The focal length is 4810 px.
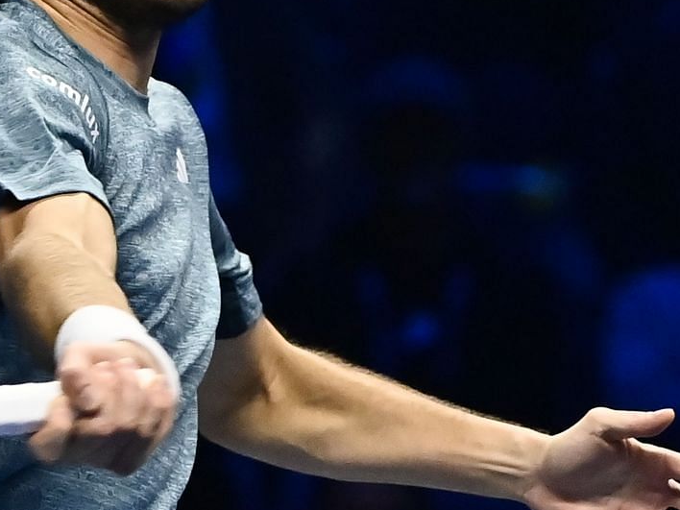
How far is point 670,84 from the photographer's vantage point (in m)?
11.3

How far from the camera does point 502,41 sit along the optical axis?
11.5 m

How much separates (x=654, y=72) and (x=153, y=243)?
6.66 m

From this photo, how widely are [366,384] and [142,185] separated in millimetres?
947

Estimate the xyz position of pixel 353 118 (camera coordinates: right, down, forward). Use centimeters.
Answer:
(3, -32, 1123)

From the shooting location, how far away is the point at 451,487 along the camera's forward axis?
5652 millimetres

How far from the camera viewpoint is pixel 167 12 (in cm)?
492

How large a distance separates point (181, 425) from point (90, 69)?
0.37 meters

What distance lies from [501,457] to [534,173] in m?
5.81

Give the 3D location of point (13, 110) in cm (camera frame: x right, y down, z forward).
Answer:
(-31, -14, 450)

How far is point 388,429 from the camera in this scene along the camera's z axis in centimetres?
559

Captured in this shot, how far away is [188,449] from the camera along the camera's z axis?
4.88 metres

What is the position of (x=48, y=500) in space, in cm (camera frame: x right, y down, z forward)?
(-28, 24, 461)

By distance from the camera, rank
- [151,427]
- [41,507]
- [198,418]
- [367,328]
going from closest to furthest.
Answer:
[151,427] → [41,507] → [198,418] → [367,328]

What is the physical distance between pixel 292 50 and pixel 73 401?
24.7ft

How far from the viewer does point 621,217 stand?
11206 millimetres

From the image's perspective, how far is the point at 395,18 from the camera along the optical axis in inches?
451

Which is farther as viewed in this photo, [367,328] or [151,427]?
[367,328]

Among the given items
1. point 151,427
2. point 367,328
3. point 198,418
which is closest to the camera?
point 151,427

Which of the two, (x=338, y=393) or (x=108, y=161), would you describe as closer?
(x=108, y=161)

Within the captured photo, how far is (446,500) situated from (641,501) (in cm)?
550

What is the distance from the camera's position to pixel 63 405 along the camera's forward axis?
12.7 feet
